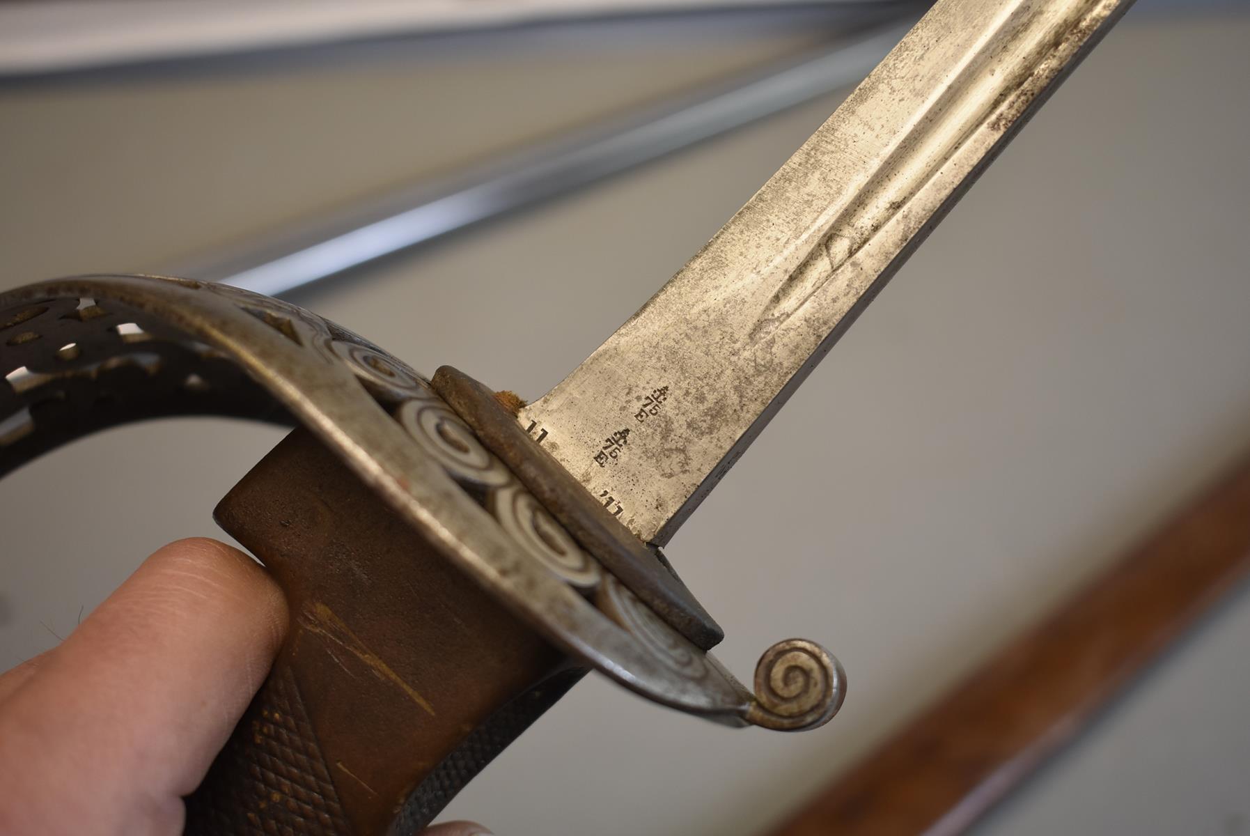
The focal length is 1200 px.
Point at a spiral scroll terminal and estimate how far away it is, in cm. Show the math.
Position in the image: (797, 686)
Endpoints: (748, 721), (835, 658)
Span in pixels = sqrt((835 - 748)**2 + (721 - 658)**2) = 107 px
Actual span ~ 1.6 cm
Distance = focal length * actual span / span in pixels = 1200 * 1.6 / 107 = 17.9 cm
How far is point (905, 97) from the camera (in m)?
0.21
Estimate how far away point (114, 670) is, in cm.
18.5
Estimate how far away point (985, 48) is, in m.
0.20
